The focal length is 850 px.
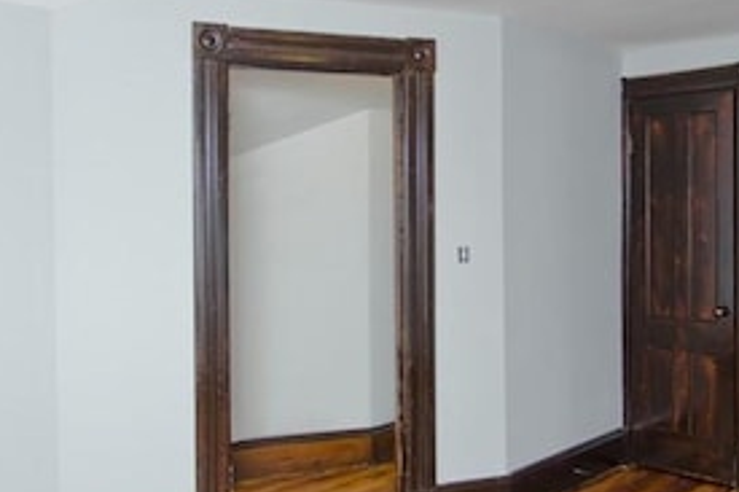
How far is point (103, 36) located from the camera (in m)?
3.46

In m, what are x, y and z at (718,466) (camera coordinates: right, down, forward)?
(1.89, 1.19, 4.52)

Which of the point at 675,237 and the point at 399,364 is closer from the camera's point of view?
the point at 399,364

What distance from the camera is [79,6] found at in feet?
11.3

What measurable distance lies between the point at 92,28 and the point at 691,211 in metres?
3.16

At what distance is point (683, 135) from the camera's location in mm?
4666

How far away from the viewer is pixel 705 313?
4.58 metres

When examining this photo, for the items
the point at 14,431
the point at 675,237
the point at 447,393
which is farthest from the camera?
the point at 675,237

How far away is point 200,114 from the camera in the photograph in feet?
11.6

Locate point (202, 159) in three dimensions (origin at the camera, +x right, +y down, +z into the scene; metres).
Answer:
(-0.68, -0.35, 3.54)

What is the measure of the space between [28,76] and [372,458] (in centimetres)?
292

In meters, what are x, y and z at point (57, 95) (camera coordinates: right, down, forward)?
(-1.23, -0.59, 3.44)

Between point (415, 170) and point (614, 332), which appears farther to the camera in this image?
point (614, 332)

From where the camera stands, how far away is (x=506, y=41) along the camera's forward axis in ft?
13.3

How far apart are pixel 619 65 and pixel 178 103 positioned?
8.52ft

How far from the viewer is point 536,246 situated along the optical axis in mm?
4246

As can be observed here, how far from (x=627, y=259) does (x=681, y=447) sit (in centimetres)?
109

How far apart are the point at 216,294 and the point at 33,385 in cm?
79

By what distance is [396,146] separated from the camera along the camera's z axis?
388cm

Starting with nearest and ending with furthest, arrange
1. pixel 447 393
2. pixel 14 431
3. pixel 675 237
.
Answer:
pixel 14 431 → pixel 447 393 → pixel 675 237

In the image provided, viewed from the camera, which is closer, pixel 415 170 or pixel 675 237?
pixel 415 170

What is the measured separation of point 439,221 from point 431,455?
1.07 m

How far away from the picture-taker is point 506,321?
13.3 feet
